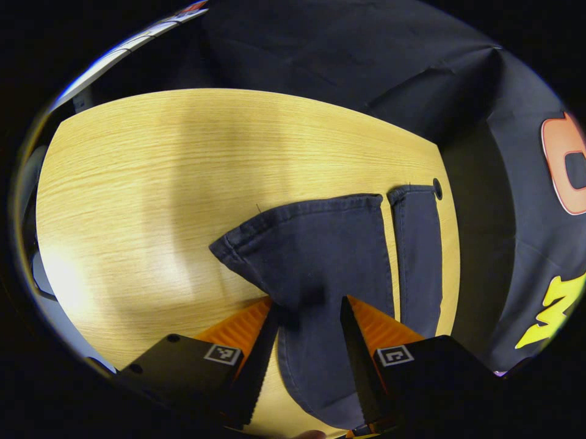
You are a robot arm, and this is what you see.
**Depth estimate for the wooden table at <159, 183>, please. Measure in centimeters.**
Estimated at 11cm.

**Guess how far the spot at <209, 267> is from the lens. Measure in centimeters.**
It's about 12cm away.

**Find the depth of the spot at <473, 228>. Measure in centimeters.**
36cm.

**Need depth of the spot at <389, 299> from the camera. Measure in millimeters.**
201mm, roughly.

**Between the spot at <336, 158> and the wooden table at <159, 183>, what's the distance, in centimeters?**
That's roughly 16cm.

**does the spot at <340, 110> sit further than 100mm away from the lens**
Yes.

